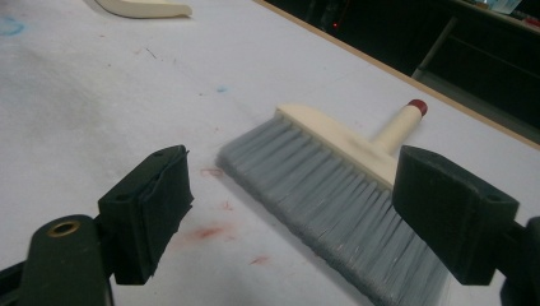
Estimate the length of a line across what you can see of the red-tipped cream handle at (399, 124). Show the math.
Real size ≈ 2.0 cm
Endpoints: (393, 119), (409, 133)
Apparent size = √((409 − 393)² + (133 − 119)²) = 21 px
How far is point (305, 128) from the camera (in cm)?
21.2
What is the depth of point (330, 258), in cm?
15.3
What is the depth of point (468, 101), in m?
1.43
